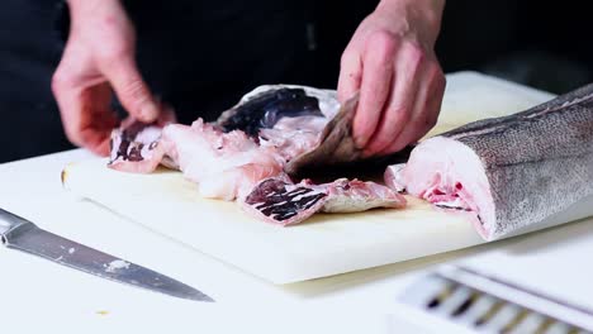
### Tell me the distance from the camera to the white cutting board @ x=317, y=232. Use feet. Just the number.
4.5

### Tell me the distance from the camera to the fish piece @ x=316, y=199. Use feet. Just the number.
4.6

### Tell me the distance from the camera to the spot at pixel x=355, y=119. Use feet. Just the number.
5.0

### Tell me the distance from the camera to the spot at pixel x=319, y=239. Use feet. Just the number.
4.5

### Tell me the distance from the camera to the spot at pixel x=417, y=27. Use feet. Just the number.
5.4

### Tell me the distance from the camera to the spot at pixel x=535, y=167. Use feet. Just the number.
4.6

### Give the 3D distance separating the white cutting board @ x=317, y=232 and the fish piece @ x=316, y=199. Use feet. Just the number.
0.1

